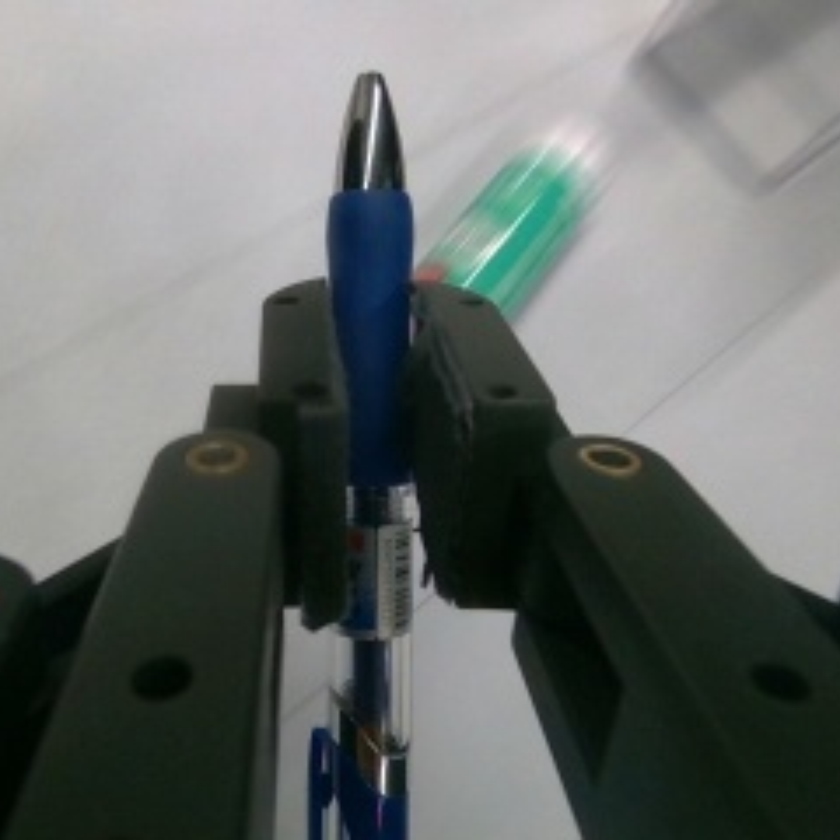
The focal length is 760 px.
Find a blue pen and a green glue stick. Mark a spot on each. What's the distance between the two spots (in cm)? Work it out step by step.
Blue pen: pixel (372, 274), depth ≈ 10.8 cm
Green glue stick: pixel (502, 246), depth ≈ 17.2 cm
Gap across the image ≈ 3.9 cm
Depth gap = 17.2 - 10.8 = 6.4 cm
Straight-line distance = sqrt(gap across the image^2 + depth gap^2) = sqrt(3.9^2 + 6.4^2) = 7.5 cm
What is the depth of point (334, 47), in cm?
21.3
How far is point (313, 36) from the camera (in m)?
0.213
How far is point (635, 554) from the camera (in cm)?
6.6
